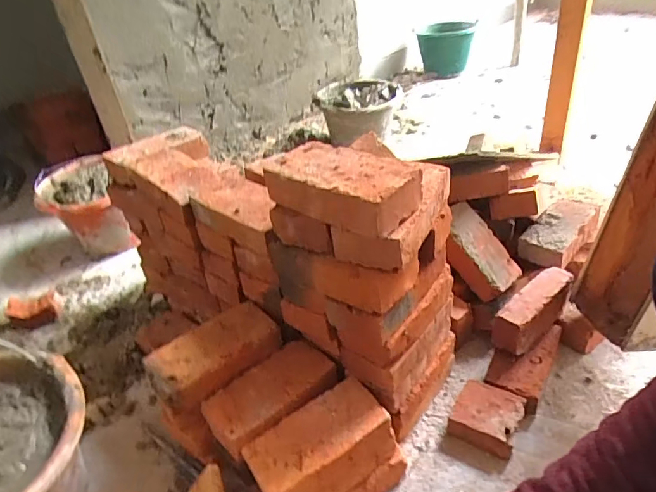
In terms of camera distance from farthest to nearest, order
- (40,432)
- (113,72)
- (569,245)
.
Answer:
(113,72) > (569,245) > (40,432)

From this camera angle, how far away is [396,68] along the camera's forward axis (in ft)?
5.81

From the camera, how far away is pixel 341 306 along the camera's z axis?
0.52 meters

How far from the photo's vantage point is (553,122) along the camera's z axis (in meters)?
1.20

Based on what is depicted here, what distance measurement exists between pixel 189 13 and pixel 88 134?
1.486ft

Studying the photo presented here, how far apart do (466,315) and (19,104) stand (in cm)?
124.0

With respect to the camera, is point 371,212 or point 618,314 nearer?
point 371,212

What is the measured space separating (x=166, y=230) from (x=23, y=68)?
31.01 inches

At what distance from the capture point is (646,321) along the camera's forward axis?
0.62 metres

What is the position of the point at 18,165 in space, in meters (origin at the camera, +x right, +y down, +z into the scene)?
(-0.875, -0.228, 1.382)

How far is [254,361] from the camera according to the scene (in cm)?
61.1

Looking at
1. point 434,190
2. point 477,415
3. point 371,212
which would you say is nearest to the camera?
point 371,212

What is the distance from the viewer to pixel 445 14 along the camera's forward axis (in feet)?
4.98

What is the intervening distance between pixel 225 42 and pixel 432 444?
1038 millimetres

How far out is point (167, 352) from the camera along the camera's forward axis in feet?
1.95

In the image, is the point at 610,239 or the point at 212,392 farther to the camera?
the point at 610,239

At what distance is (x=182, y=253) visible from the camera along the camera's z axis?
28.81 inches

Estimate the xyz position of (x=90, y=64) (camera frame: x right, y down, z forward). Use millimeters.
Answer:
(-520, -398, 1063)

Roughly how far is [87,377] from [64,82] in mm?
781

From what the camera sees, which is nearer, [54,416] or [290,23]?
[54,416]

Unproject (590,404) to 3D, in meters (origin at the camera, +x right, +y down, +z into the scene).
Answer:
(0.378, 0.228, 0.659)

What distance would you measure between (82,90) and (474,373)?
112.6 cm

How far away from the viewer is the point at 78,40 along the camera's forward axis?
3.401 feet
